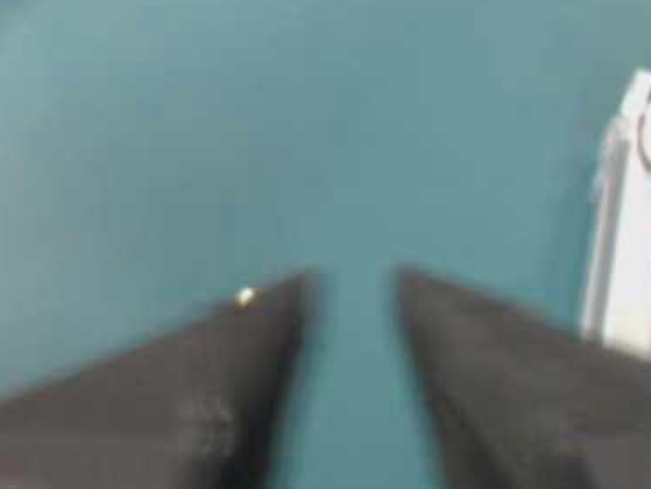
Is the spot at column 597, row 57 or is the spot at column 251, row 184 the farther one from the camera?
=> The spot at column 597, row 57.
Distance of the spot at column 37, row 279 relative to the spot at column 597, row 57?
=> 19.8 cm.
The spot at column 419, row 48 or the spot at column 37, row 279, farther from camera?
=> The spot at column 419, row 48.
From where this photo was taken, how far away is the spot at column 129, row 175?
=> 30.1 cm.
So is the spot at column 346, row 101 further from the camera than 20 cm, would you say?
=> Yes.
what depth is the spot at column 11, row 318 at
=> 26.4 cm.
Could you work out the distance between the spot at column 251, row 184 and the spot at column 419, row 48?
=> 8.5 cm.
